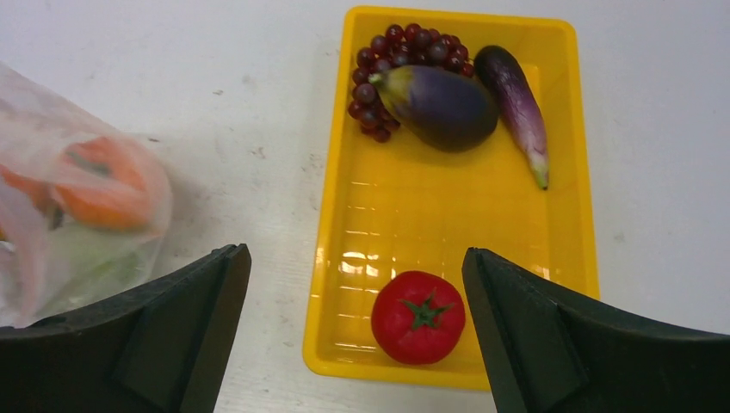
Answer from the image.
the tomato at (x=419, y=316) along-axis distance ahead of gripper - 4 cm
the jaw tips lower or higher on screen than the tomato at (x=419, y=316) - Higher
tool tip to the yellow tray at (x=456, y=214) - 27 cm
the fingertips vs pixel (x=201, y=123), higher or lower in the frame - Lower
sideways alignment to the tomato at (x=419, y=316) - Right: 5 cm
